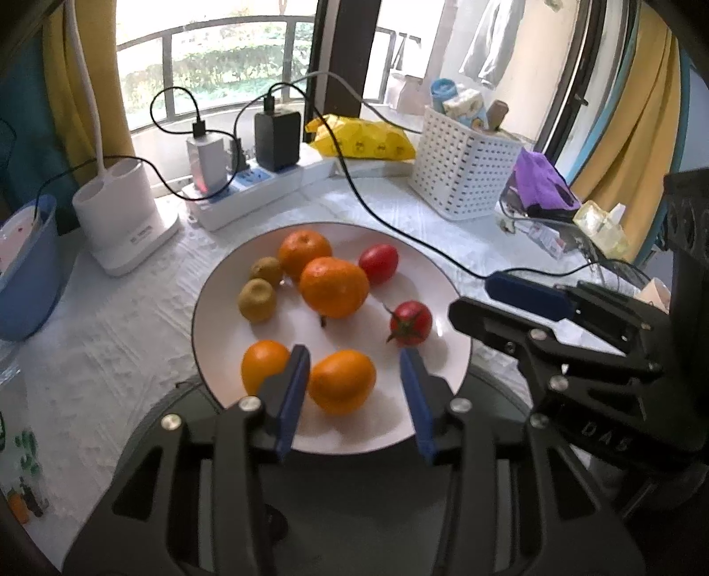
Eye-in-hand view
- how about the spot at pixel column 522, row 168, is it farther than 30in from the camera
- No.
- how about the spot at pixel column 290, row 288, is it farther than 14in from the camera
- No.
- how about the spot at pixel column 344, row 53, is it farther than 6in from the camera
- Yes.
